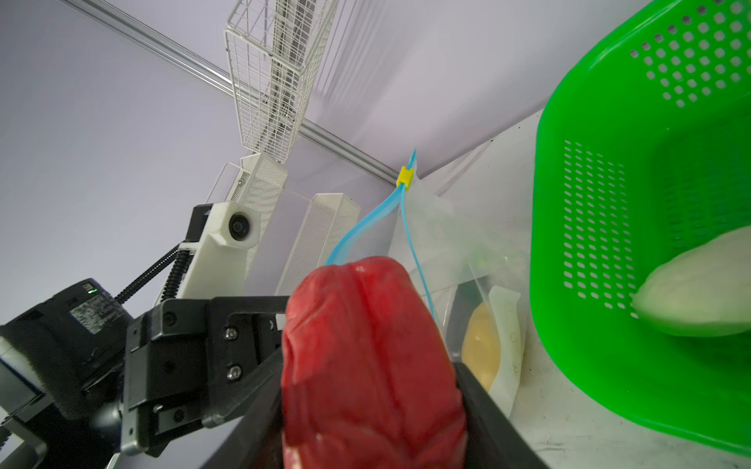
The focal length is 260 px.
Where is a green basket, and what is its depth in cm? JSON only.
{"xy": [642, 171], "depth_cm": 23.8}
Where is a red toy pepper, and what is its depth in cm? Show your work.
Pixel: (374, 411)
Opposite edges: (284, 363), (450, 363)
Size in the image = 450 - 284 = 166 px
True size ~ 4.6 cm
Depth = focal length * true size / size in the image = 260 * 4.6 / 166 = 7.2 cm
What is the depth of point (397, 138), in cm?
62.8
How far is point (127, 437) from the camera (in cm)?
12.7
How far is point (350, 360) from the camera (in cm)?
7.1
